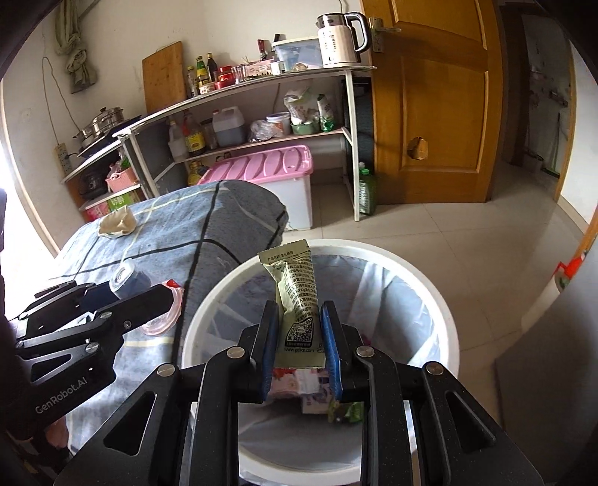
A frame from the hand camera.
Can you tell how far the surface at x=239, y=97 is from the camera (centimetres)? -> 105.4 cm from the camera.
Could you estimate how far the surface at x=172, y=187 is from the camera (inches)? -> Roughly 47.1 in from the viewpoint.
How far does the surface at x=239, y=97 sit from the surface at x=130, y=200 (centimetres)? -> It comes to 86.8 cm.
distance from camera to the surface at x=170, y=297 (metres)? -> Close to 0.127 m.
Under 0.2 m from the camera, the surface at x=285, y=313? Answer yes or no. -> Yes.
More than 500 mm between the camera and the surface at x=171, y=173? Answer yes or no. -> Yes.
